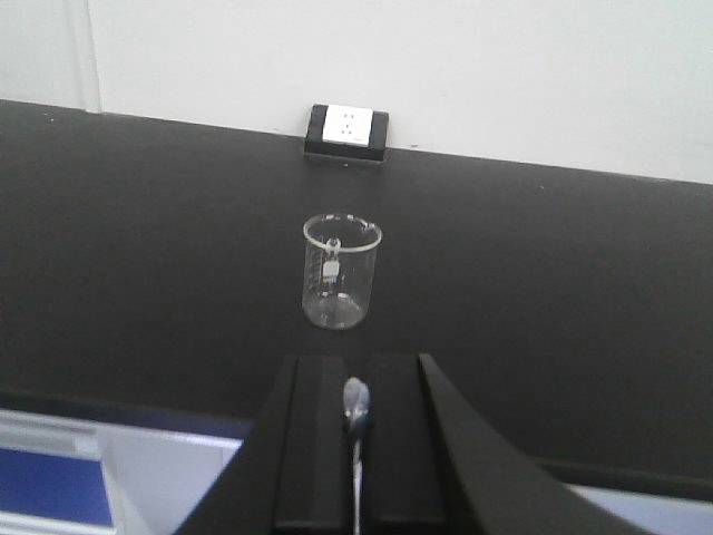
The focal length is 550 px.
Q1. i need the depth for the spot at 591,401
Options: 485mm | 680mm
A1. 485mm

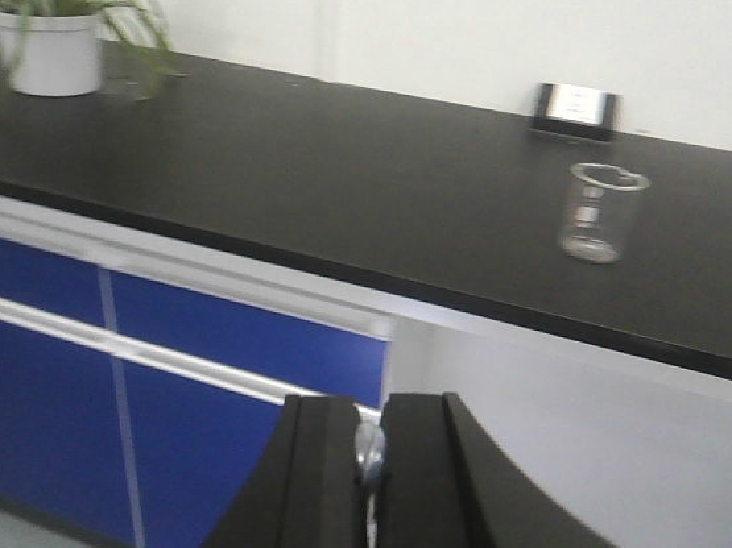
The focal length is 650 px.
Q2. i need the depth for the spot at 538,79
Options: 1227mm | 2407mm
A2. 1227mm

